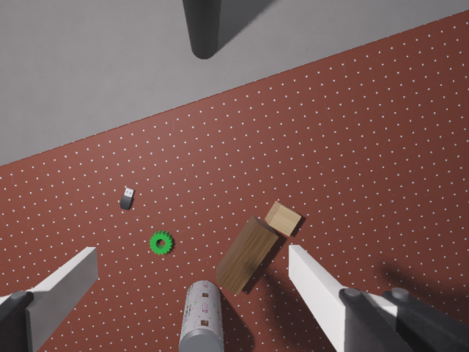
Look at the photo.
Distance and direction, both horizontal and vertical, from the gripper's aim to the can at (202, 320)? Reply in plain English.
It needs 0.2 cm to the right and 15.3 cm down.
After a 55 cm push forward along its pointing axis, is the end effector still shy of the point at (328, 157)? Write 1 for yes and 0 for no.
0
Estimate the left/right move needed to align the gripper with the plug at (127, 199). Reply in plain English.
It comes to 11.4 cm to the left.
